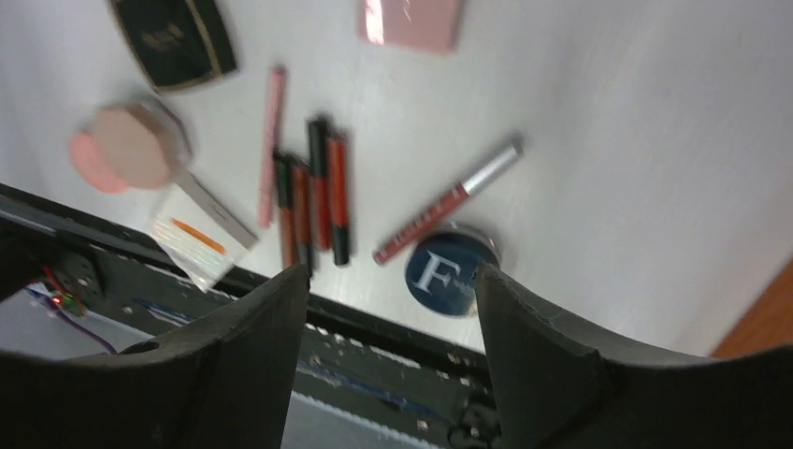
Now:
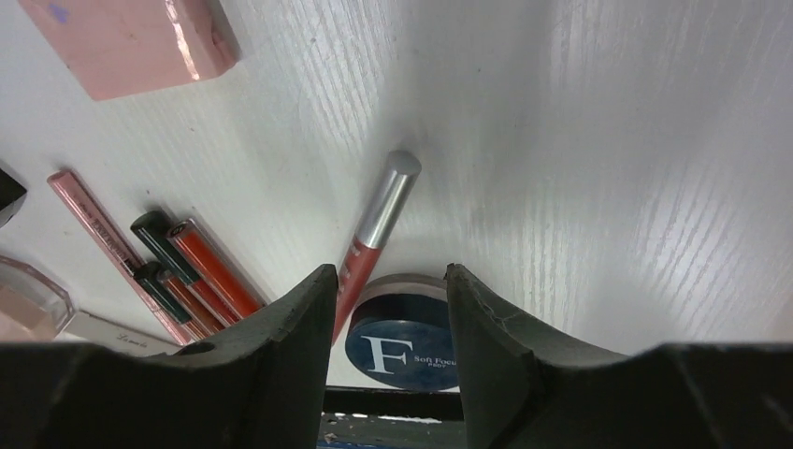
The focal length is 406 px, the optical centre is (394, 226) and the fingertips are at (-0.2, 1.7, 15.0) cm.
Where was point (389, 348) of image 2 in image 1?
[441, 268]
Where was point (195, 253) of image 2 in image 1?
[337, 156]
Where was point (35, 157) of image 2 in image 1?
[264, 49]
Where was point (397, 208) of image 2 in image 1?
[498, 173]
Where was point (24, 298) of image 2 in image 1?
[171, 144]
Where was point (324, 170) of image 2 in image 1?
[461, 132]
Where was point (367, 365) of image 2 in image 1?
[416, 278]
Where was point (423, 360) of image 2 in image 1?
[459, 286]
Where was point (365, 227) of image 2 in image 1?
[470, 178]
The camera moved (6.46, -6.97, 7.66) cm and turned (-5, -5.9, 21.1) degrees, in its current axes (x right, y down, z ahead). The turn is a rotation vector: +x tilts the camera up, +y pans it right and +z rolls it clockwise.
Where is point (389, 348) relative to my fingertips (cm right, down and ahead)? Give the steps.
Same point in image 1: (441, 268)
Lens distortion: small
With the camera's turn undone = (441, 268) rotated by (5, 5.9, -21.1) degrees = (489, 206)
Parallax in y = 206 − 348 = -142 px
Pixels from centre = 206 − 226 = -20 px
Depth = (focal length × move down − pixels from centre × move ahead) ÷ parallax = (406 × (-6.97) − (-20) × 7.66) ÷ (-142) = (-2829.82 − (-153.2)) ÷ (-142) = -2676.62 ÷ (-142) = 18.8 cm
Right of the camera = (x − centre x) × depth ÷ focal length = (389 − 394) × 18.8 ÷ 406 = -0.2 cm
Down from the camera = (y − centre y) × depth ÷ focal length = (348 − 226) × 18.8 ÷ 406 = 5.6 cm
Offset = (right, down, depth) − fingertips = (-0.2, 5.6, 18.8) − (-0.2, 1.7, 15.0) = (0.0, 3.9, 3.8) cm
Is that point where the fingertips would close? no
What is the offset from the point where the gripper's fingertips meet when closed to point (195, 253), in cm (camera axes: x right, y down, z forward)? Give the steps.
Same point in image 1: (337, 156)
Lens distortion: small
With the camera's turn undone = (337, 156) rotated by (5, 5.9, -21.1) degrees = (350, 139)
Parallax in x = 350 − 195 = 155 px
Pixels from centre = 350 − 394 = -44 px
Depth = (focal length × move right − pixels from centre × move ahead) ÷ parallax = (406 × 6.46 − (-44) × 7.66) ÷ 155 = (2622.76 − (-337.04)) ÷ 155 = 2959.8 ÷ 155 = 19.1 cm
Right of the camera = (x − centre x) × depth ÷ focal length = (195 − 394) × 19.1 ÷ 406 = -9.4 cm
Down from the camera = (y − centre y) × depth ÷ focal length = (253 − 226) × 19.1 ÷ 406 = 1.3 cm
Offset = (right, down, depth) − fingertips = (-9.4, 1.3, 19.1) − (-0.2, 1.7, 15.0) = (-9.2, -0.4, 4.1) cm
Is that point where the fingertips would close? no
